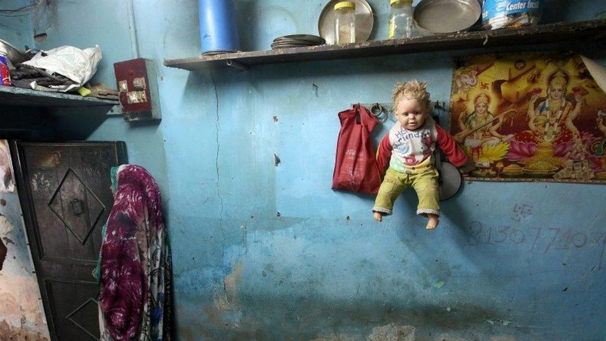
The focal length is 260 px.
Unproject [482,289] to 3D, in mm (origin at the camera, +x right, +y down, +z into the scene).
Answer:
(1087, 723, 1572)

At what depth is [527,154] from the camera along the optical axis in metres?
1.37

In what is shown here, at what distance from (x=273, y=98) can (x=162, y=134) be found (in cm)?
85

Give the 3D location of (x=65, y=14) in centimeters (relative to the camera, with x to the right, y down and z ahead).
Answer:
(-169, -111, 184)

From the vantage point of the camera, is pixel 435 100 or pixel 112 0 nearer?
pixel 435 100

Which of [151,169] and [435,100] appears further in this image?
[151,169]

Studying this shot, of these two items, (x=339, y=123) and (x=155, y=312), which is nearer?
(x=339, y=123)

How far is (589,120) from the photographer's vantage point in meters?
1.29

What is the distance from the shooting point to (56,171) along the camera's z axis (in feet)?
6.21

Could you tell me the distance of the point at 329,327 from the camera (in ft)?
5.94

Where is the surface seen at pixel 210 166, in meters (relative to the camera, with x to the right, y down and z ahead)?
(-0.64, -0.03, 1.79)

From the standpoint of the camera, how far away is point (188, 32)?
1.66 metres

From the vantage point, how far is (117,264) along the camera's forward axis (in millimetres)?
1638

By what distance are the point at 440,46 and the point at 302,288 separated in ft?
5.51

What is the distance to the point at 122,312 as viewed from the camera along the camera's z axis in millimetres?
1636

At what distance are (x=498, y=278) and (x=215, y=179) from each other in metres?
1.89

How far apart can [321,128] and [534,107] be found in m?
1.10

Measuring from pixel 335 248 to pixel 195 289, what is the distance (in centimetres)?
115

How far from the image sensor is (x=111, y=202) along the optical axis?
1.85 m

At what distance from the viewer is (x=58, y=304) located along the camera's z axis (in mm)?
2123

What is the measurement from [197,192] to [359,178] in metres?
1.15
